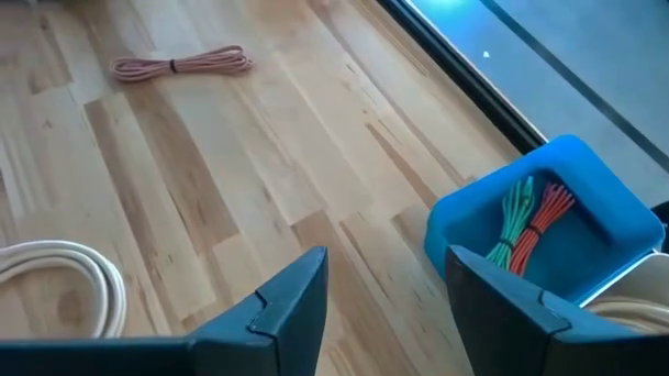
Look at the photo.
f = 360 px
> Distance between end-effector fingertips and the blue bin near (591,246) in mm?
The blue bin near (591,246) lies roughly 348 millimetres from the fingertips.
